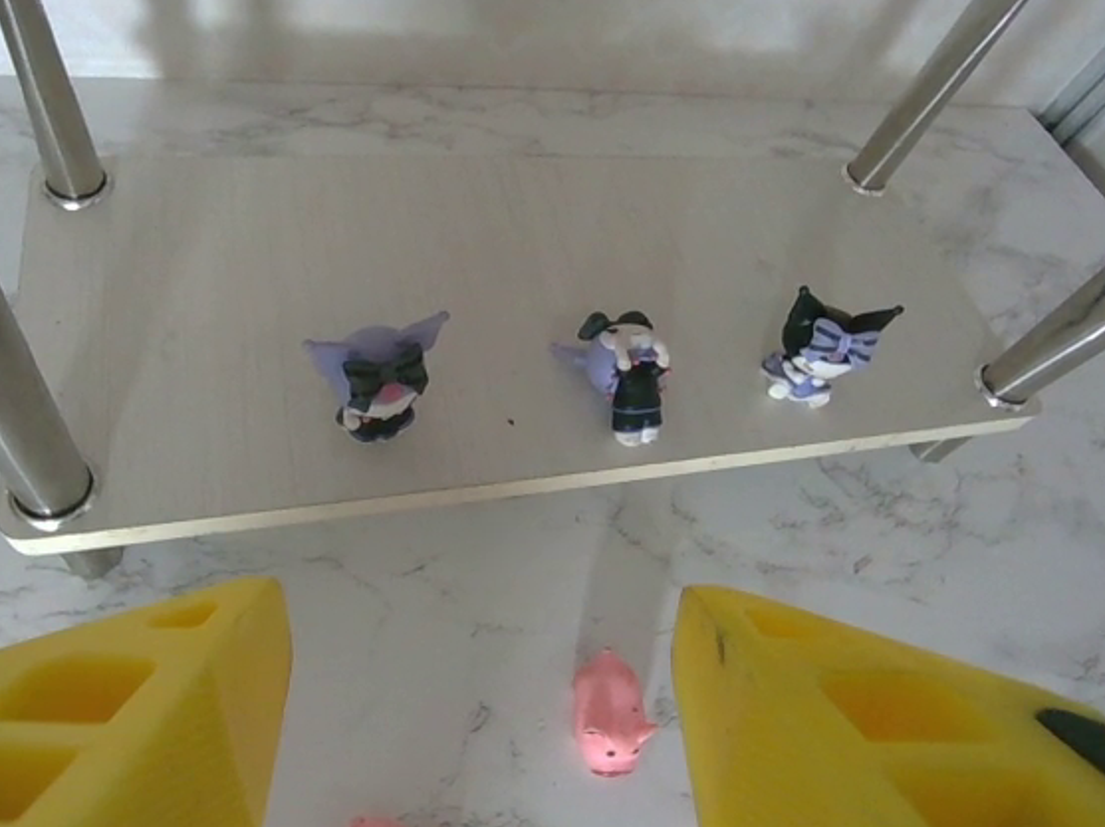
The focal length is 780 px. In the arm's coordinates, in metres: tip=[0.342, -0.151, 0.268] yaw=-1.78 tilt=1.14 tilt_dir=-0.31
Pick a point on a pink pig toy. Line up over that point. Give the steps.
Pink pig toy: at (610, 722)
Where the gripper would land: (350, 821)
Gap right in the image ≈ 0.102 m
Gap up in the image ≈ 0.039 m
Image right, in the arm's axes = (cos(yaw), sin(yaw)) = (cos(-1.78), sin(-1.78)) = (-0.208, -0.978)
Image up, in the arm's axes = (-sin(yaw), cos(yaw)) = (0.978, -0.208)
Move = gap right × image right + gap up × image up = 0.102 × (-0.208, -0.978) + 0.039 × (0.978, -0.208) = (0.017, -0.108) m
Goal = tip + move = (0.342, -0.151) + (0.017, -0.108) = (0.359, -0.259) m
Length of the move = √(0.017² + (-0.108)²) = 0.109 m
Lined up before moving (within 0.02 m)? 0.109 ≥ 0.02, so no
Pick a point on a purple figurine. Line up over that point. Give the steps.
Purple figurine: at (375, 373)
Where the gripper would land: (350, 821)
Gap right in the image ≈ -0.013 m, after correcting for the viewing angle (in raw pixels, the point is right of the landing spot)
Gap up in the image ≈ 0.132 m
Image right, in the arm's axes = (cos(yaw), sin(yaw)) = (cos(-1.78), sin(-1.78)) = (-0.208, -0.978)
Image up, in the arm's axes = (-sin(yaw), cos(yaw)) = (0.978, -0.208)
Move = gap right × image right + gap up × image up = -0.013 × (-0.208, -0.978) + 0.132 × (0.978, -0.208) = (0.132, -0.015) m
Goal = tip + move = (0.342, -0.151) + (0.132, -0.015) = (0.474, -0.166) m
Length of the move = √(0.132² + (-0.015)²) = 0.133 m
Lined up before moving (within 0.02 m)? 0.133 ≥ 0.02, so no
